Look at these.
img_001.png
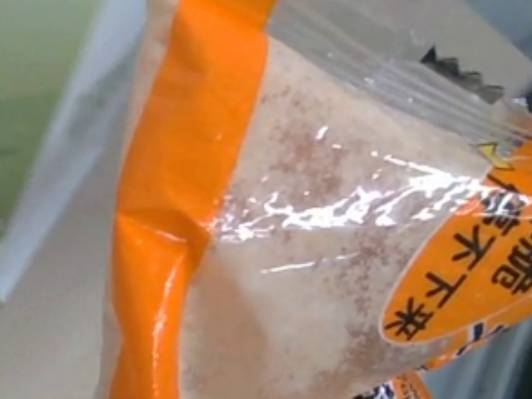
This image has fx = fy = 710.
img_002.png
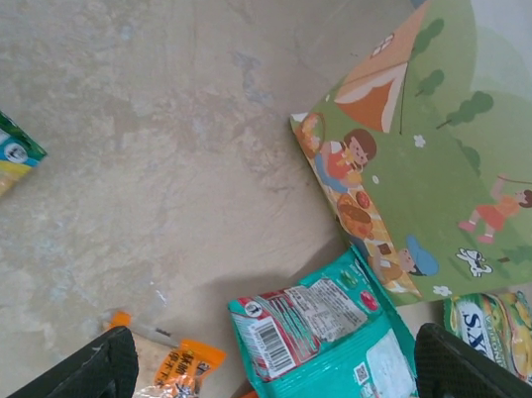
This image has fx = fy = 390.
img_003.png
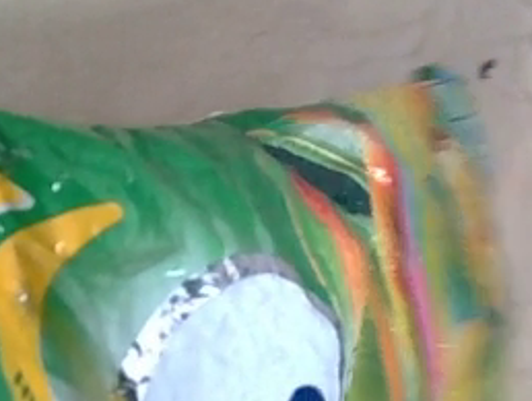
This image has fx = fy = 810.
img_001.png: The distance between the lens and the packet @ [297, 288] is 8 centimeters.
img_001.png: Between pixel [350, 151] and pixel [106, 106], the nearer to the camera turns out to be pixel [350, 151].
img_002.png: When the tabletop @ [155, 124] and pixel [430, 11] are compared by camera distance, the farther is the tabletop @ [155, 124].
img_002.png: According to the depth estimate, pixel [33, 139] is 26 centimeters from the camera.
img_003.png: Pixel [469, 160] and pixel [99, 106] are 13 centimeters apart.
